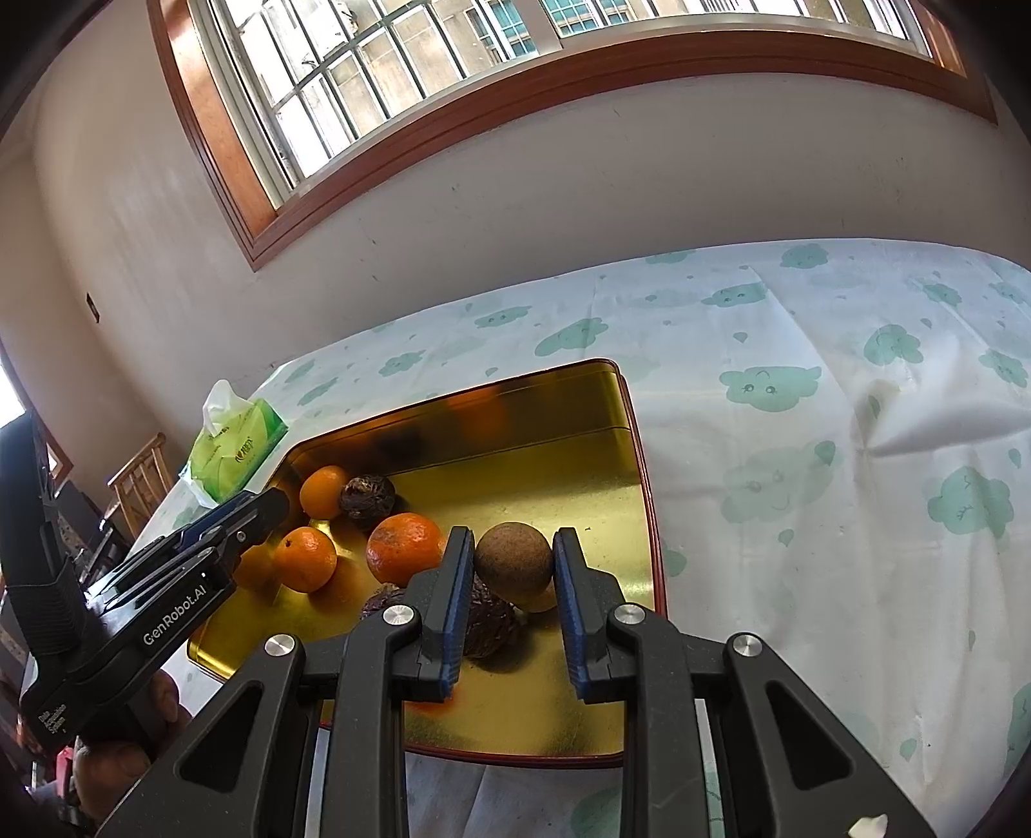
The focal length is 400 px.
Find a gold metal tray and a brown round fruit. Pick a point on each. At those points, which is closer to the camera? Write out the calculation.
Gold metal tray: at (542, 449), depth ≈ 23.7 cm
Brown round fruit: at (513, 563), depth ≈ 10.9 cm
Depths: 10.9 < 23.7
Closer to the camera: brown round fruit
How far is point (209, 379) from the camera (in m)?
1.155
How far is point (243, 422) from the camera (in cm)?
37.8
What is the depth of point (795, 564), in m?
0.125
